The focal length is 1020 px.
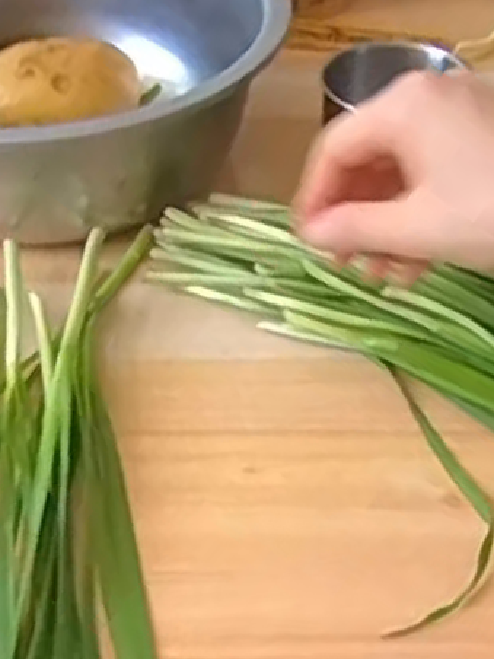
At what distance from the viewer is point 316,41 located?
69.7cm

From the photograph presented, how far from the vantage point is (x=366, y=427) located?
43.6 cm

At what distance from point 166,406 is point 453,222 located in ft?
0.524

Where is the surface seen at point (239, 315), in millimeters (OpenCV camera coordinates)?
(-3, -6, 481)

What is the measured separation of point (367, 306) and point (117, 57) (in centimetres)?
20.8

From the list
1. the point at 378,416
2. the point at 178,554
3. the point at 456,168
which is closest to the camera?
the point at 456,168

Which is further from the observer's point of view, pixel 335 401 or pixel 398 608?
pixel 335 401

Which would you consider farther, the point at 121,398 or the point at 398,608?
the point at 121,398

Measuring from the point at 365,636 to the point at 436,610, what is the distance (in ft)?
0.095

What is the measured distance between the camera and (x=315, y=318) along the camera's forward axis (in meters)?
0.463

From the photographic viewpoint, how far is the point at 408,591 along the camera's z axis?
1.227ft

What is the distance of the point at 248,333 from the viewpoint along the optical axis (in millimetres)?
475

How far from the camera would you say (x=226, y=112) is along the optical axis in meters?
0.523

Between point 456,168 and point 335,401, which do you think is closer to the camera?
point 456,168

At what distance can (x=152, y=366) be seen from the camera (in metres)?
0.464

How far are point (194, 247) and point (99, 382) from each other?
88 mm

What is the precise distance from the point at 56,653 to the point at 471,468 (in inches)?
7.26

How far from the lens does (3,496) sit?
392 millimetres

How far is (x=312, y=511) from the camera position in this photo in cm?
40.4

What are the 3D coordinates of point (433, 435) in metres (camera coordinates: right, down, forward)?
(0.079, 0.045, 0.433)

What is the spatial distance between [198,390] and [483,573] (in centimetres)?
14.6

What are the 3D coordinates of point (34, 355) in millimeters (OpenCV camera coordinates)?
(-94, 12, 450)

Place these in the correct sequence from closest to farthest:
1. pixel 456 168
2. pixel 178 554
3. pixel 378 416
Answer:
pixel 456 168 < pixel 178 554 < pixel 378 416
